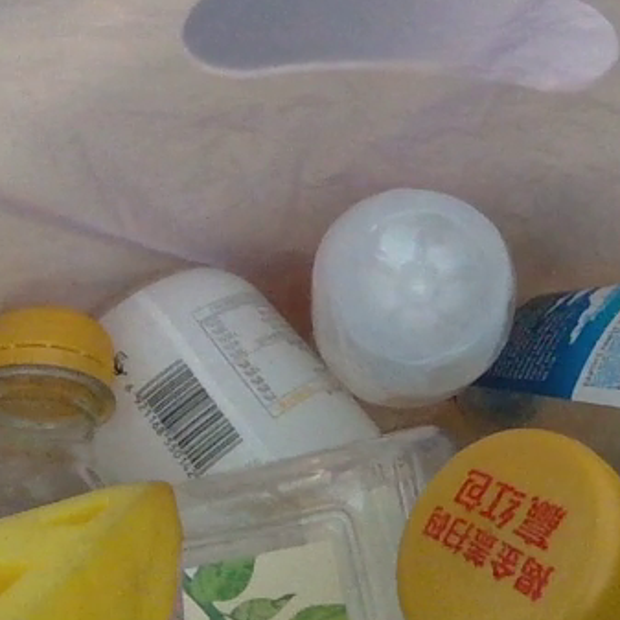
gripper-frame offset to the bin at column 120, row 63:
6.1 cm to the left, then 4.3 cm up, then 7.4 cm forward
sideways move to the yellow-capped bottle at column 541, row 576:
1.2 cm to the right
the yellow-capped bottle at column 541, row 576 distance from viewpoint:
7.9 cm
